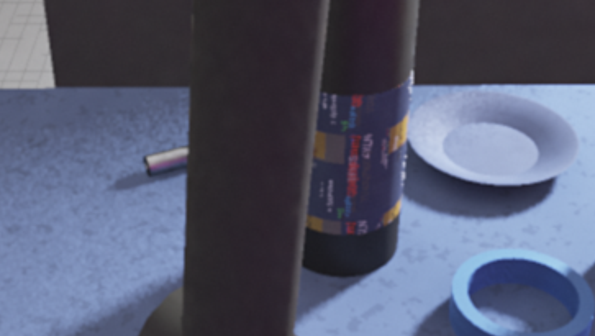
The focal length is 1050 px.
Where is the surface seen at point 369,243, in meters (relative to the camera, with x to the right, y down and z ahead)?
(0.052, 0.054, 0.758)

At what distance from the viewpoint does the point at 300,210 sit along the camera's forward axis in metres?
0.49

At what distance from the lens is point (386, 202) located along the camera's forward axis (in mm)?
745

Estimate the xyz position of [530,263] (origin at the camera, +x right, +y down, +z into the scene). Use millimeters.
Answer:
(166, 68, 755)

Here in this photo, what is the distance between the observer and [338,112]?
68.9 centimetres

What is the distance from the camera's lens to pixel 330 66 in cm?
67.1

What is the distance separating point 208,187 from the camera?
18.46 inches

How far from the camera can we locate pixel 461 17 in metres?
1.33

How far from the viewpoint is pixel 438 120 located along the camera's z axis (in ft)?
3.04

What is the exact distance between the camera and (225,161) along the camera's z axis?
457 mm
